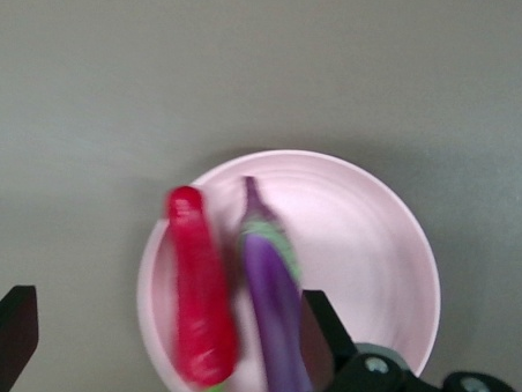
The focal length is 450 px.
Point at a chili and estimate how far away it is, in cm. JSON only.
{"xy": [200, 291], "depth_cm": 28.4}
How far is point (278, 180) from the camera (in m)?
0.320
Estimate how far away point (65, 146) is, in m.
0.343
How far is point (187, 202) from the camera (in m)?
0.290
